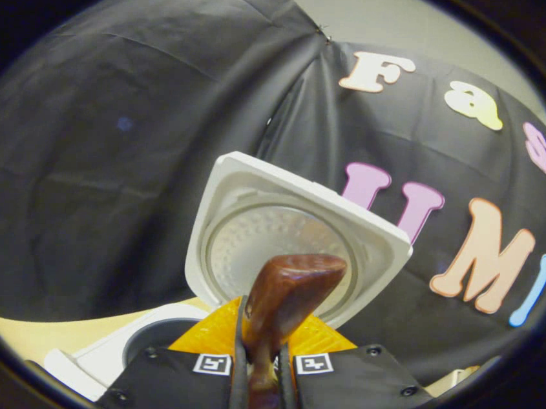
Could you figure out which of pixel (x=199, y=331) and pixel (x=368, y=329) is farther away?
pixel (x=368, y=329)
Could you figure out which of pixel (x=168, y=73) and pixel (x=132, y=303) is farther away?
pixel (x=132, y=303)
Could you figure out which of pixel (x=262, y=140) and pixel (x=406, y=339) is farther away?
pixel (x=262, y=140)
